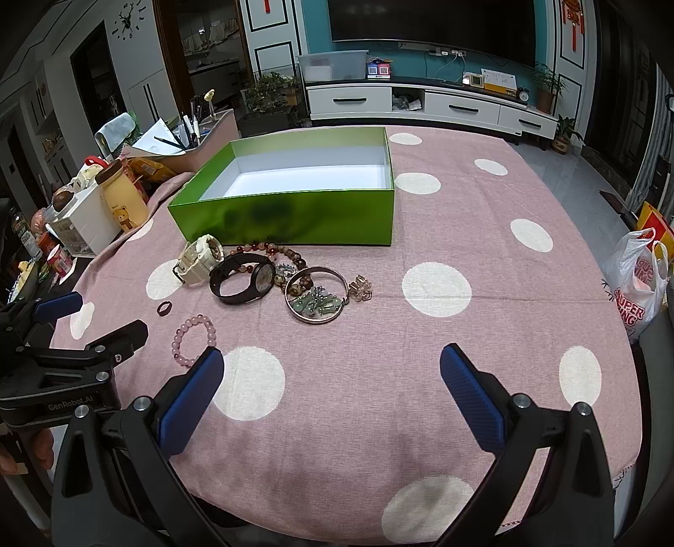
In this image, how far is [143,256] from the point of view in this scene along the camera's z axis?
0.336m

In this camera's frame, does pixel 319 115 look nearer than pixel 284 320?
No

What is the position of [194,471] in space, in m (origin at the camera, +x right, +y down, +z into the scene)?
(-0.117, 0.167, 0.146)

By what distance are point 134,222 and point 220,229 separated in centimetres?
26.2

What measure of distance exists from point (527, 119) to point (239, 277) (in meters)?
2.271

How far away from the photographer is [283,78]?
61.70 inches

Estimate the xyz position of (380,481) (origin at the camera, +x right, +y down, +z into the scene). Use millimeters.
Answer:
(34, 151, 141)

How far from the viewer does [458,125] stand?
1566mm

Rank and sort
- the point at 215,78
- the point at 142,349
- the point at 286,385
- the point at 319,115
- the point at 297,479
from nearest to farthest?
the point at 297,479 < the point at 286,385 < the point at 142,349 < the point at 319,115 < the point at 215,78

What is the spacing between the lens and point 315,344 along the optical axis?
0.222m

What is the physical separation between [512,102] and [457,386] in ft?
7.189

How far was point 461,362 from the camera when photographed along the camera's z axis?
89 millimetres

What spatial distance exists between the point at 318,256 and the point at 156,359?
219 mm

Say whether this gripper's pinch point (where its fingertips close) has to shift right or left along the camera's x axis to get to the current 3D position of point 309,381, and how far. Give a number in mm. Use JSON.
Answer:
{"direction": "left", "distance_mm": 21}

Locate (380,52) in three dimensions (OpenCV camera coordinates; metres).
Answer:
(0.365, -1.716, 1.445)

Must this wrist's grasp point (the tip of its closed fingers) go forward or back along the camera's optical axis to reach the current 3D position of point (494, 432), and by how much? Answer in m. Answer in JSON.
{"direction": "back", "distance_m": 0.072}

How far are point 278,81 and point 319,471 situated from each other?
2.193 m

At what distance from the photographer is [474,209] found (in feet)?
1.060

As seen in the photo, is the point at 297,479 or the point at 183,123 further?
the point at 183,123

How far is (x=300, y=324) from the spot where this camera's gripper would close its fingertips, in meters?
0.113

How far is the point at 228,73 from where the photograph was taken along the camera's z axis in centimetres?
263.4

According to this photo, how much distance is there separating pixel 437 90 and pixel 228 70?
3.004 metres

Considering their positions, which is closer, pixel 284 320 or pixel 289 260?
pixel 284 320

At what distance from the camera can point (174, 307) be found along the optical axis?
26.4 cm

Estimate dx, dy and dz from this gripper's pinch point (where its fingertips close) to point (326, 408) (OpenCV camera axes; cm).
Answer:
(-0.7, 7.0, 5.5)

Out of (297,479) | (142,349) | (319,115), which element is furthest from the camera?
(319,115)

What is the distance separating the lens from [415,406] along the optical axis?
176mm
